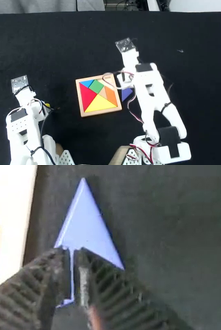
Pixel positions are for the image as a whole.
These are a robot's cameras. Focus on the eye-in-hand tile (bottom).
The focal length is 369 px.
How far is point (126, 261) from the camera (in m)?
0.169
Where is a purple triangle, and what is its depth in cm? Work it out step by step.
Pixel: (83, 223)
Edge pixels: (54, 243), (104, 222)
Apparent span = sqrt((104 - 54)**2 + (243 - 222)**2) = 54 px
Physical span ~ 2.5 cm
Depth = focal length * physical span / apparent span = 369 * 2.5 / 54 = 17.1 cm
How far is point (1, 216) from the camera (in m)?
0.161
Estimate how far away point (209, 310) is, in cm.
17.5
